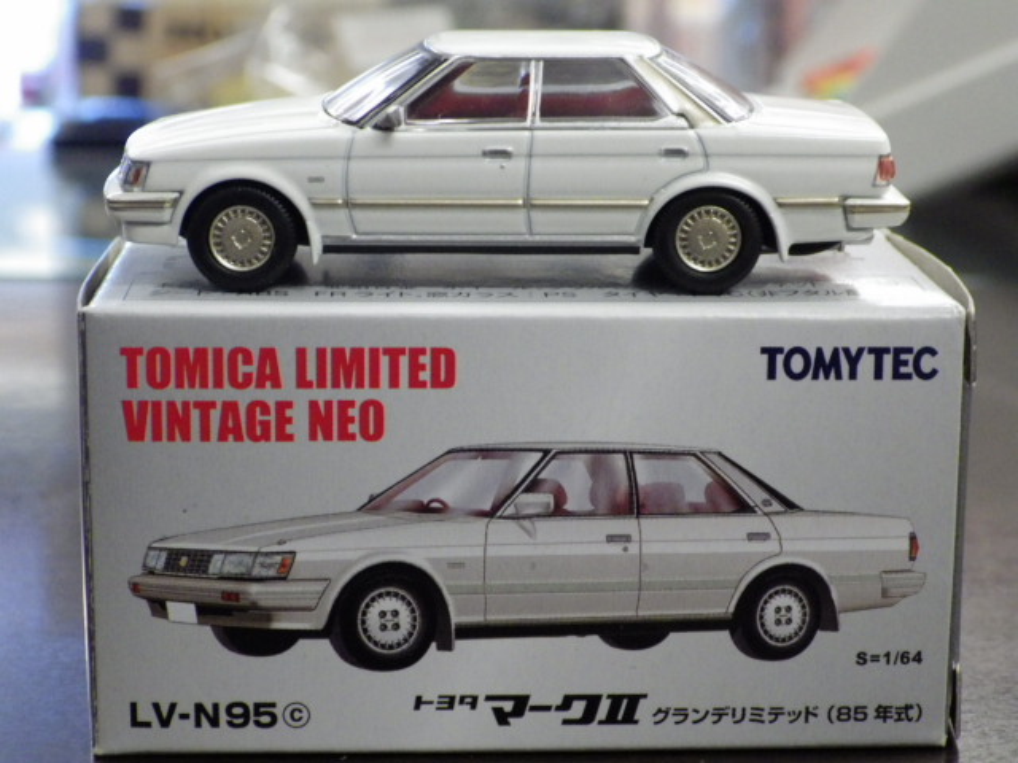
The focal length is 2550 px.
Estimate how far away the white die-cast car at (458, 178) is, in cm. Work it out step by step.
Endpoints: (104, 188), (908, 198)
Actual span ~ 7.5 cm
Span in pixels = sqrt((908 - 104)**2 + (198 - 188)**2) = 804 px
Distance = focal length * actual span / span in pixels = 2550 * 7.5 / 804 = 23.8 cm
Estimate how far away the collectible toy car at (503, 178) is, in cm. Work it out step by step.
Endpoints: (104, 188), (908, 198)
Actual span ~ 7.5 cm
Span in pixels = sqrt((908 - 104)**2 + (198 - 188)**2) = 804 px
Distance = focal length * actual span / span in pixels = 2550 * 7.5 / 804 = 23.8 cm
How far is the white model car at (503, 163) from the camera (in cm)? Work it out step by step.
Endpoints: (104, 188), (908, 198)
Actual span ~ 7.5 cm
Span in pixels = sqrt((908 - 104)**2 + (198 - 188)**2) = 804 px
Distance = focal length * actual span / span in pixels = 2550 * 7.5 / 804 = 23.8 cm
